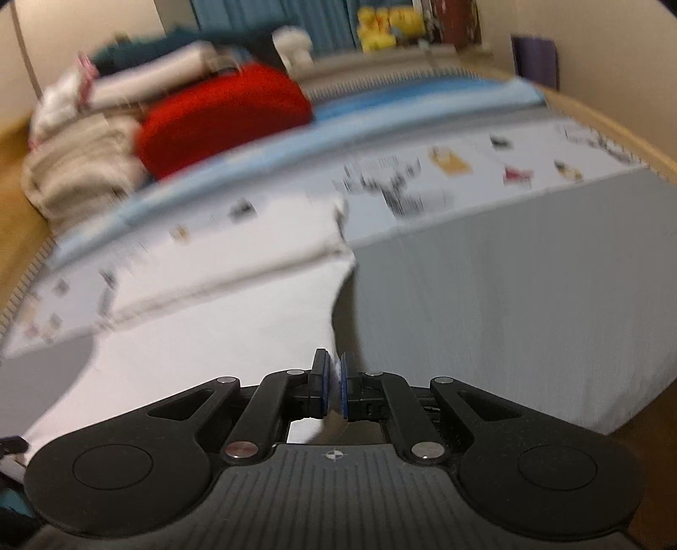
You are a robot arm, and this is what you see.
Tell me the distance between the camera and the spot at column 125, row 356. 0.425 m from the camera.
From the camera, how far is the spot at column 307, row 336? It's 0.380 m away.
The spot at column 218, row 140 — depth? About 0.884 m.
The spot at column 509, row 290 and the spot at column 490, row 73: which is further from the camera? The spot at column 490, row 73 is further away.
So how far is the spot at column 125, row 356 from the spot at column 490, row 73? Estimated: 1.587 m.
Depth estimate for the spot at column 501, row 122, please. Approximately 0.711 m.
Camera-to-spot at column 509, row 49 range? Close to 1.018 m.
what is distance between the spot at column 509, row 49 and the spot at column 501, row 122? It's about 0.815 m.
